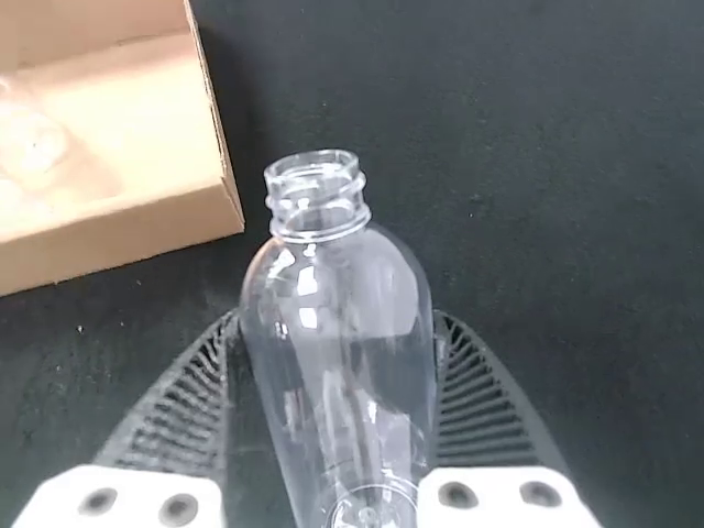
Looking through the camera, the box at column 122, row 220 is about 8.8 inches away.
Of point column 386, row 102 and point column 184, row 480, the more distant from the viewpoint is point column 386, row 102.
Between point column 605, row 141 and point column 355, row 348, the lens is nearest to point column 355, row 348.
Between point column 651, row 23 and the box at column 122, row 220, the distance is 12.9 inches.
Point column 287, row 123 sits 11.7 inches from the camera.
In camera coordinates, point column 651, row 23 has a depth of 12.2 inches.
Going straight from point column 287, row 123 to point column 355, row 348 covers 8.5 inches.
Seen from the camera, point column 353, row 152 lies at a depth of 11.3 inches.
